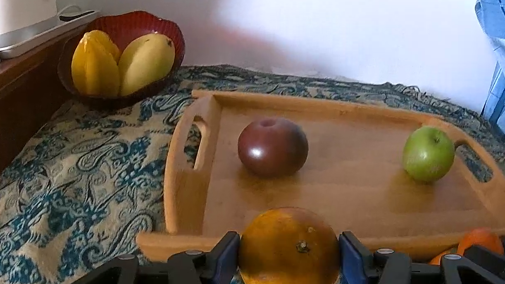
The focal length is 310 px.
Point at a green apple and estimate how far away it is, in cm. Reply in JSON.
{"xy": [429, 151], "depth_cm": 29.4}
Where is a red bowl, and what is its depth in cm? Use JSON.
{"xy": [123, 28], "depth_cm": 46.0}
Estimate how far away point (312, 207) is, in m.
0.269
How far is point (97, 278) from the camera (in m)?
0.076
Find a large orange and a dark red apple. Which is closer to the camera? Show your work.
Large orange: pixel (289, 259), depth ≈ 12.4 cm
Dark red apple: pixel (272, 146), depth ≈ 27.1 cm
Compare the depths: 12.4 < 27.1
Closer to the camera: large orange
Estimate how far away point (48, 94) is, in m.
0.382
